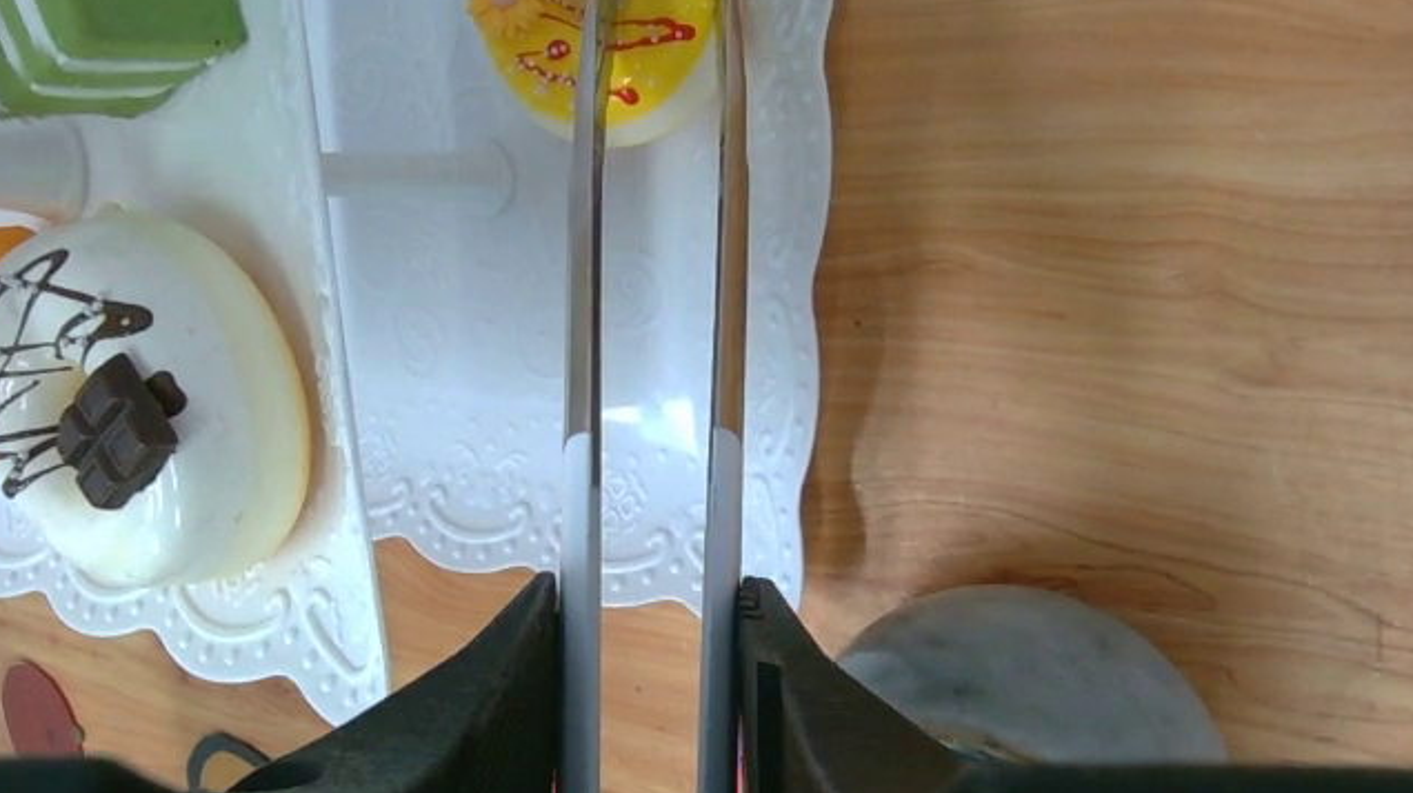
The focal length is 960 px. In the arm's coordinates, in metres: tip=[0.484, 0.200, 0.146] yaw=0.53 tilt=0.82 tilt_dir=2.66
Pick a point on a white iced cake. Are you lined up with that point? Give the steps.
White iced cake: at (152, 429)
Where the gripper would land if lowered vertically: (907, 474)
Offset right in the picture ≈ -0.069 m
Offset up in the picture ≈ 0.027 m
Picture right, in the arm's axes = (cos(yaw), sin(yaw)) = (cos(0.53), sin(0.53)) = (0.863, 0.506)
Picture up, in the arm's axes = (-sin(yaw), cos(yaw)) = (-0.506, 0.863)
Move = offset right × picture right + offset up × picture up = -0.069 × (0.863, 0.506) + 0.027 × (-0.506, 0.863) = (-0.073, -0.012) m
Goal = tip + move = (0.484, 0.200) + (-0.073, -0.012) = (0.411, 0.188) m
Length of the move = √((-0.073)² + (-0.012)²) = 0.074 m
Lined up (within 0.02 m)? 0.074 ≥ 0.02, so no
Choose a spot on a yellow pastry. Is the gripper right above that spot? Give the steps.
Yellow pastry: at (640, 41)
Where the gripper would land if lowered vertically: (907, 474)
Offset right in the picture ≈ -0.044 m
Offset up in the picture ≈ 0.102 m
Picture right, in the arm's axes = (cos(yaw), sin(yaw)) = (cos(0.53), sin(0.53)) = (0.863, 0.506)
Picture up, in the arm's axes = (-sin(yaw), cos(yaw)) = (-0.506, 0.863)
Move = offset right × picture right + offset up × picture up = -0.044 × (0.863, 0.506) + 0.102 × (-0.506, 0.863) = (-0.090, 0.066) m
Goal = tip + move = (0.484, 0.200) + (-0.090, 0.066) = (0.394, 0.266) m
Length of the move = √((-0.090)² + 0.066²) = 0.112 m
Lined up (within 0.02 m)? 0.112 ≥ 0.02, so no
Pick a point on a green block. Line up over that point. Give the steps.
Green block: at (98, 18)
Where the gripper would land if lowered vertically: (907, 474)
Offset right in the picture ≈ -0.074 m
Offset up in the picture ≈ 0.089 m
Picture right, in the arm's axes = (cos(yaw), sin(yaw)) = (cos(0.53), sin(0.53)) = (0.863, 0.506)
Picture up, in the arm's axes = (-sin(yaw), cos(yaw)) = (-0.506, 0.863)
Move = offset right × picture right + offset up × picture up = -0.074 × (0.863, 0.506) + 0.089 × (-0.506, 0.863) = (-0.109, 0.039) m
Goal = tip + move = (0.484, 0.200) + (-0.109, 0.039) = (0.375, 0.239) m
Length of the move = √((-0.109)² + 0.039²) = 0.116 m
Lined up already (within 0.02 m)? 0.116 ≥ 0.02, so no
